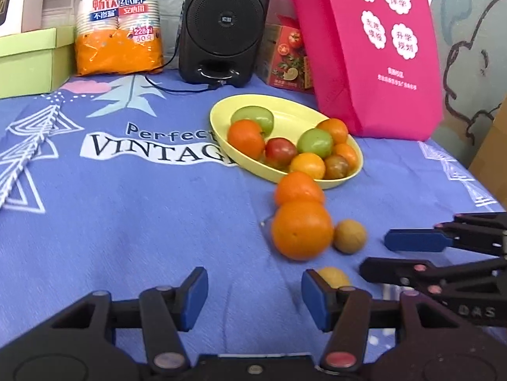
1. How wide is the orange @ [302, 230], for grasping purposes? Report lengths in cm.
4.2 centimeters
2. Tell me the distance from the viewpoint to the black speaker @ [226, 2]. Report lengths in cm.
35.8 centimeters
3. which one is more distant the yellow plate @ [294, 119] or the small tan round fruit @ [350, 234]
The yellow plate
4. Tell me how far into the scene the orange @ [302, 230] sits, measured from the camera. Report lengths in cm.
18.5 centimeters
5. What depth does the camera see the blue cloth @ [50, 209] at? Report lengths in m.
0.177 meters
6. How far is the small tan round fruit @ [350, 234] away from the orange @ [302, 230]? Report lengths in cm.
4.8 centimeters
